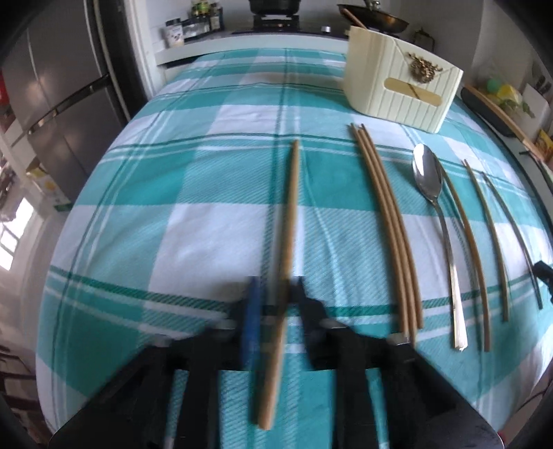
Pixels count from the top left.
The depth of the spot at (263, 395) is 9.1 centimeters.
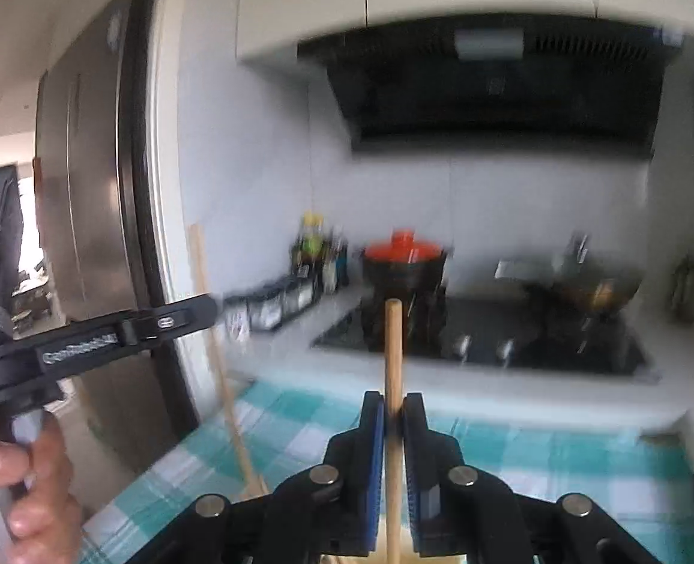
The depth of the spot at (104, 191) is 82.4 centimeters.
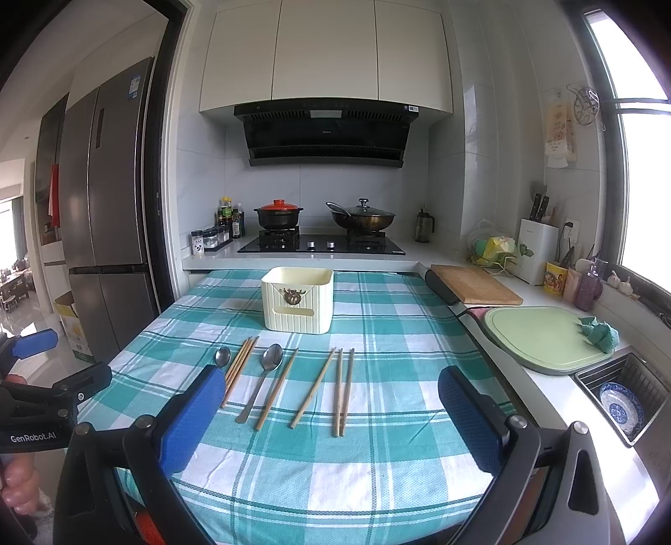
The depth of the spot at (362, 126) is 115.1 centimeters.
